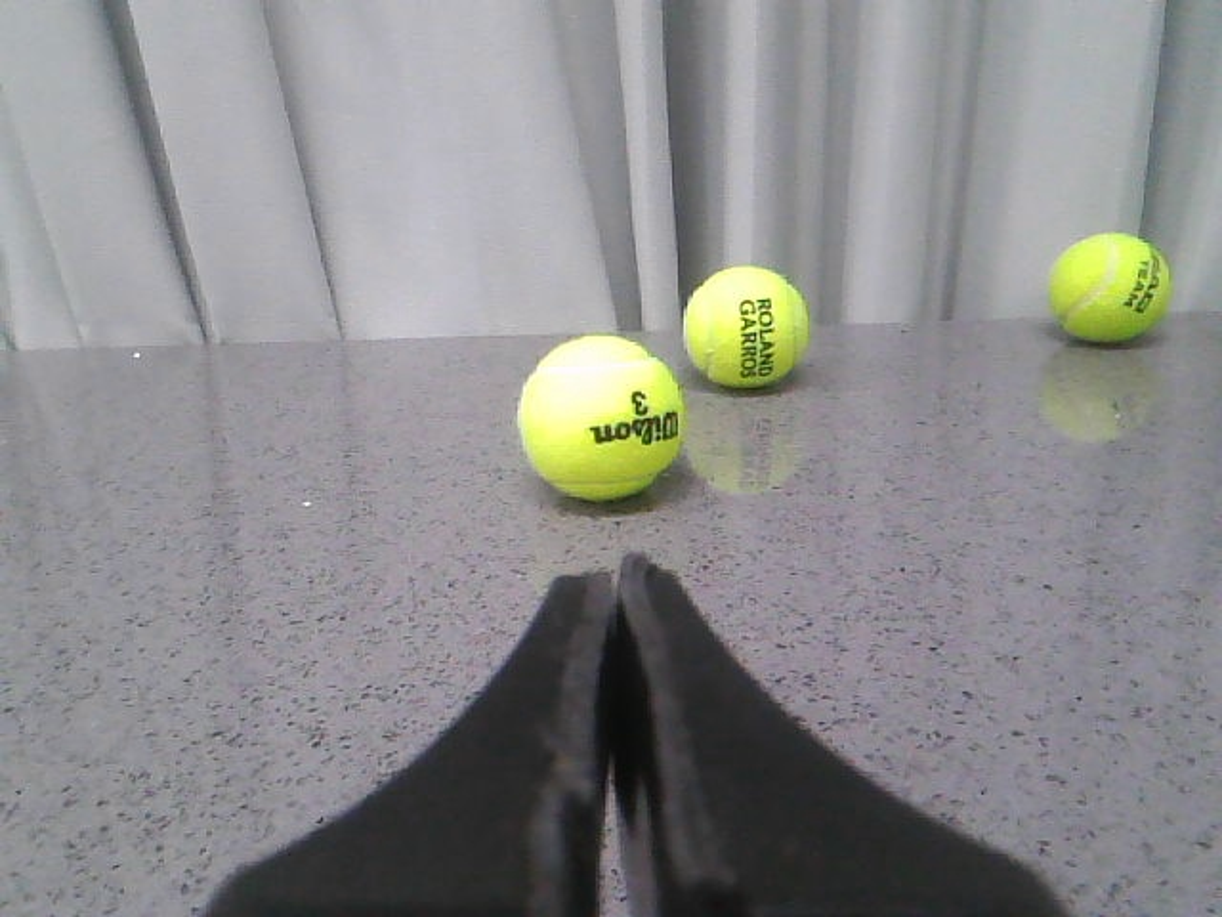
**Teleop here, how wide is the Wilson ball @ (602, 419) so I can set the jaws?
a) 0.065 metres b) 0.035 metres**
a

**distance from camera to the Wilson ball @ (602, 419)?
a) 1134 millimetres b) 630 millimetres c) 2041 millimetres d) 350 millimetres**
d

